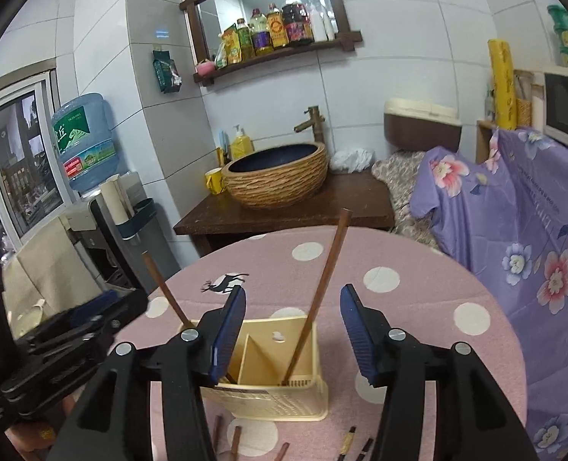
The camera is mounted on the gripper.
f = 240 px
the surface at <320, 134> vs the surface at <107, 240> nearer camera: The surface at <107, 240>
depth of the surface at <404, 82>: 72 centimetres
depth reading for the surface at <263, 121>: 99 centimetres
sensor-to-surface at <274, 424> distance: 23 centimetres
